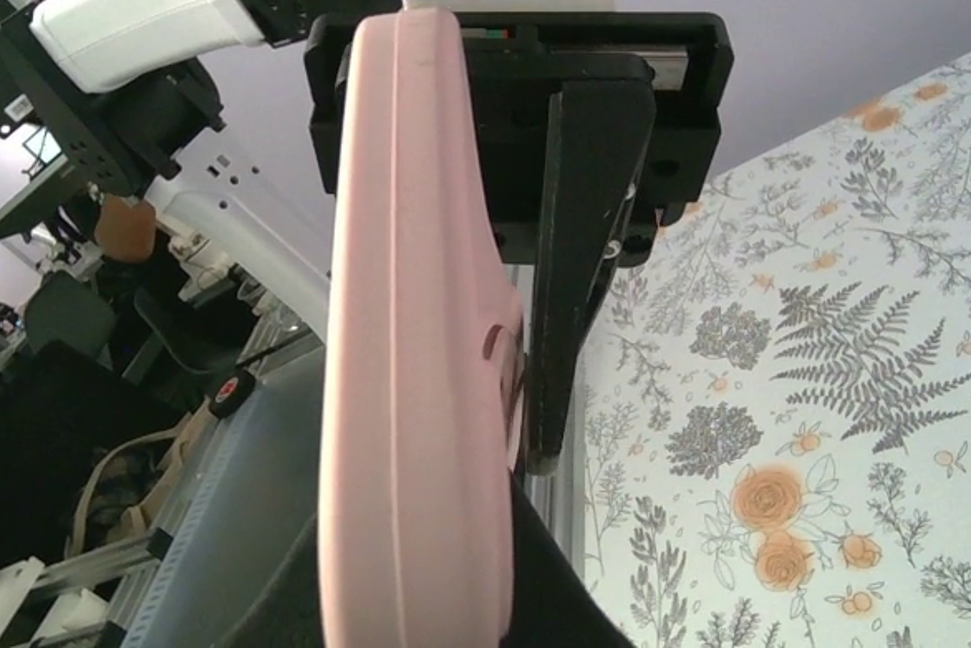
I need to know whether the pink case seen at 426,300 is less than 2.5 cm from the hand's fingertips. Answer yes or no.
no

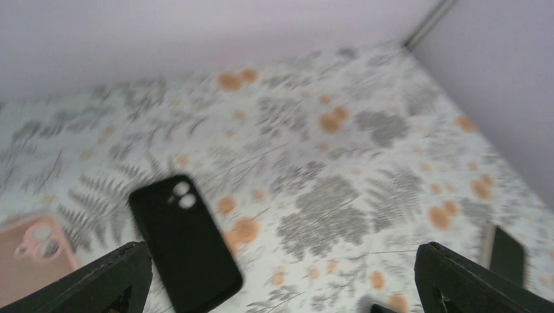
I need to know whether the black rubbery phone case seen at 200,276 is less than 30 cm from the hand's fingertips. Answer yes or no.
yes

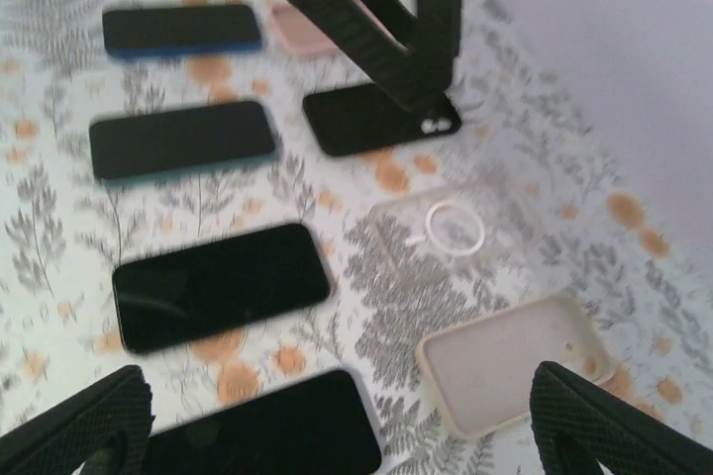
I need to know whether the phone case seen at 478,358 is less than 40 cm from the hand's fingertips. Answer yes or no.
yes

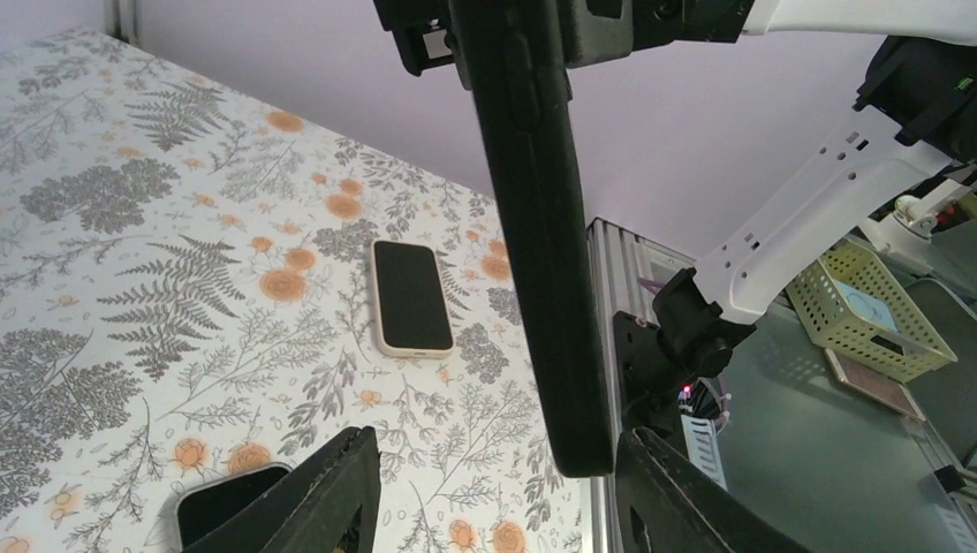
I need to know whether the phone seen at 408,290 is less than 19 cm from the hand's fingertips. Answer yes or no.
no

